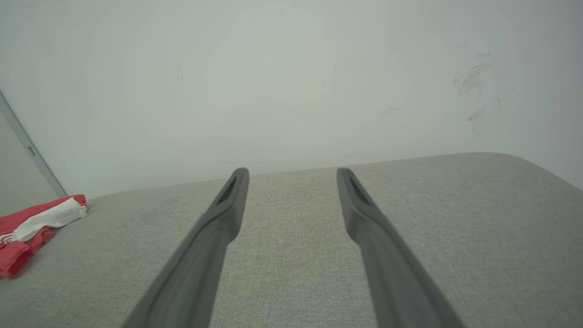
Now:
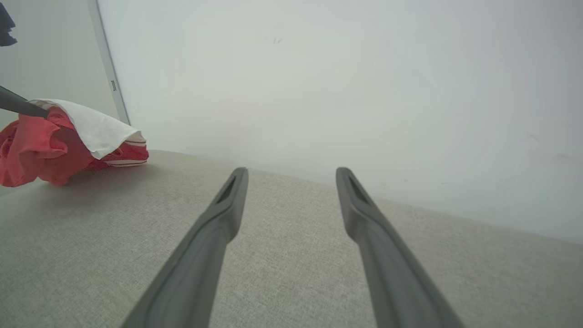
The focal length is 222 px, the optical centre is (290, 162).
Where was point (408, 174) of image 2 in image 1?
[309, 150]
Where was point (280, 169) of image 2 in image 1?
[217, 178]
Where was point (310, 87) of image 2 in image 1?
[218, 106]
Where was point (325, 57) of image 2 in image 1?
[221, 82]
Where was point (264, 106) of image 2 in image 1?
[186, 130]
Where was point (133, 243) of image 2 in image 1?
[110, 256]
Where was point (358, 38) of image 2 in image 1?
[240, 63]
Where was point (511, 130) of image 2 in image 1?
[357, 101]
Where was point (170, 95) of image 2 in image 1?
[95, 144]
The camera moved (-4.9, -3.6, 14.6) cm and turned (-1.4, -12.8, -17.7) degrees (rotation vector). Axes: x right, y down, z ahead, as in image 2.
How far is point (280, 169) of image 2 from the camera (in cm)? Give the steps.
Same point in image 1: (217, 178)
Lens distortion: small
Corrected for the turn = (217, 178) rotated by (1.4, 12.8, 17.7) degrees = (268, 158)
Disparity in x = 268 − 280 = -12 px
Pixels from centre = 268 − 290 = -22 px
Depth = (focal length × move right − pixels from centre × move ahead) / disparity = (222 × (-4.9) − (-22) × 14.6) / (-12) = (-1087.8 − (-321.2)) / (-12) = -766.6 / (-12) = 63.9 cm
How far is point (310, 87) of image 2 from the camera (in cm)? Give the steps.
Same point in image 1: (218, 106)
Lens distortion: small
Corrected for the turn = (218, 106) rotated by (1.4, 12.8, 17.7) degrees = (289, 91)
Disparity in x = 289 − 310 = -21 px
Pixels from centre = 289 − 290 = -1 px
Depth = (focal length × move right − pixels from centre × move ahead) / disparity = (222 × (-4.9) − (-1) × 14.6) / (-21) = (-1087.8 − (-14.6)) / (-21) = -1073.2 / (-21) = 51.1 cm
